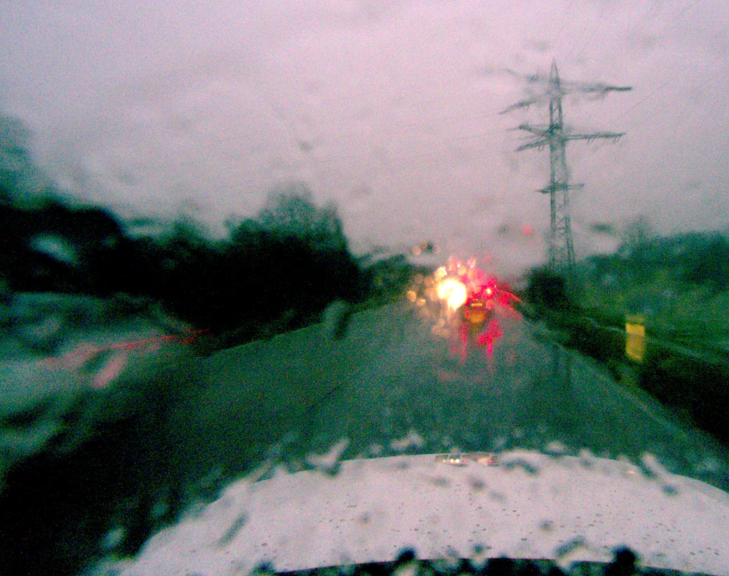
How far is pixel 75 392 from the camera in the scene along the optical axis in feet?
12.7

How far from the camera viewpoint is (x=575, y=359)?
8.36 meters

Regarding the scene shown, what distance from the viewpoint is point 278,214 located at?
37792 mm

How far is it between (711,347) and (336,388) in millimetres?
21852

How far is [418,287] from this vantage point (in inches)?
2306

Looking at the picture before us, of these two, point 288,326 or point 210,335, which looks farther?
point 288,326

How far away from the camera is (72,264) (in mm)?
14760

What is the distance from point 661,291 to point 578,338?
3401 millimetres

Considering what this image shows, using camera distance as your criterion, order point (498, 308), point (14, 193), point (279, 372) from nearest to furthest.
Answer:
point (279, 372), point (14, 193), point (498, 308)

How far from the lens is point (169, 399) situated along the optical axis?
487 cm

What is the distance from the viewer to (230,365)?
5982 millimetres

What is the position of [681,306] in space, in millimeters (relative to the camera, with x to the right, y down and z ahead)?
(4914, 296, 6293)

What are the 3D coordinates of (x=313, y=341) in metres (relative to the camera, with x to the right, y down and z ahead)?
(-1.20, 1.38, 12.78)

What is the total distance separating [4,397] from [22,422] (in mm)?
197

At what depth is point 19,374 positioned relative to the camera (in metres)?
3.55

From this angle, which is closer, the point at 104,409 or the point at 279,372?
the point at 104,409

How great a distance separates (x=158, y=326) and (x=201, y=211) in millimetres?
16297

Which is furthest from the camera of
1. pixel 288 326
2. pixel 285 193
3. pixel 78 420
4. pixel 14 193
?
pixel 285 193

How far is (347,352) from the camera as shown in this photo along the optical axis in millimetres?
10539

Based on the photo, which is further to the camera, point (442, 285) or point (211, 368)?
point (442, 285)

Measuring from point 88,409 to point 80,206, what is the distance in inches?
648

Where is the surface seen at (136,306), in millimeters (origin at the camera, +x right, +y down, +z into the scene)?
(-2008, 162, 4817)

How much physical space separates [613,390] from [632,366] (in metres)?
1.68
